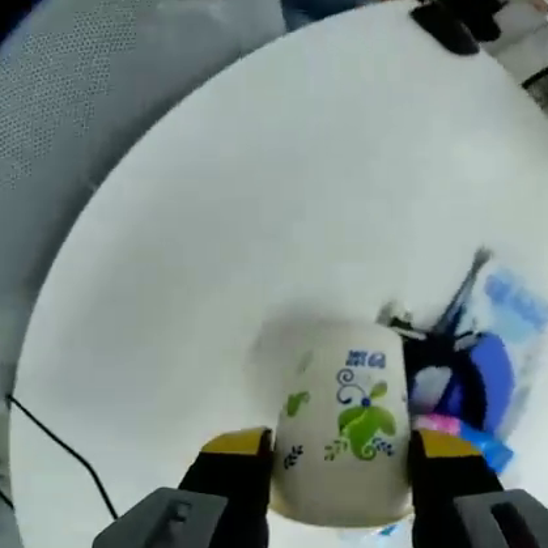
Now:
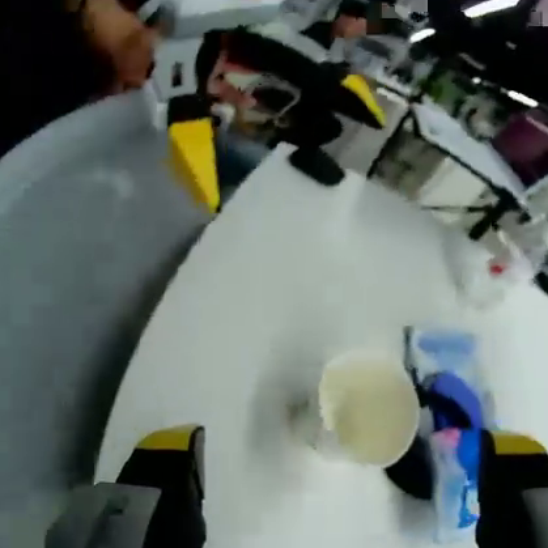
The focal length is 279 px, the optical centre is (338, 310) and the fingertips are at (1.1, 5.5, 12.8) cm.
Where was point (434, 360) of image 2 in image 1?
[492, 314]
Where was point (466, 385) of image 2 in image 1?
[510, 365]
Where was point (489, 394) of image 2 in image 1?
[527, 391]
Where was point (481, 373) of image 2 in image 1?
[537, 360]
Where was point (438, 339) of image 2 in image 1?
[514, 290]
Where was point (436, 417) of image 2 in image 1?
[448, 388]
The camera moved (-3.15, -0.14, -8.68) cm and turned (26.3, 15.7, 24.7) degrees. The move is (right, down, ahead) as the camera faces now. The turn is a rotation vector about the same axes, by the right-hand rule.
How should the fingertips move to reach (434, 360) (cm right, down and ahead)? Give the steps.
Match in image 1: (492, 314)
Lens distortion: too large to triangulate
Depth ≈ 30.0 cm
Right of the camera ≈ 11.0 cm
Down from the camera ≈ 5.7 cm
Offset = (right, down, depth) - fingertips = (11.0, 5.7, 30.0) - (1.1, 5.5, 12.8) = (9.9, 0.2, 17.2) cm
Is that point where the fingertips would close? no
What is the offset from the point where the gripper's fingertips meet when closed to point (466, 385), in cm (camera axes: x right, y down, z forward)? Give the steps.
Match in image 1: (510, 365)
Lens distortion: too large to triangulate
Depth ≈ 29.0 cm
Right of the camera ≈ 14.8 cm
Down from the camera ≈ 8.7 cm
Offset = (right, down, depth) - fingertips = (14.8, 8.7, 29.0) - (1.1, 5.5, 12.8) = (13.7, 3.2, 16.2) cm
Is that point where the fingertips would close? no
